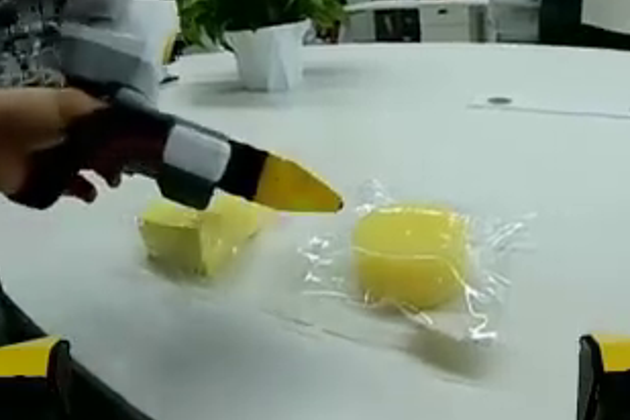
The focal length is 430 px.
**Question:** Let's figure out how wide the round block at (x=412, y=255) is. Use cm. No need to be exact. Spell it out.
**Answer:** seven centimetres

**Question:** Which is nearer to the camera, would you say: the round block at (x=412, y=255) or the squarish block at (x=194, y=231)?
**Answer:** the round block

**Question:** Distance from the potted plant at (x=261, y=9) to the round block at (x=412, y=255), in cm? No need to be exact. Spell it out.
**Answer:** sixty-four centimetres

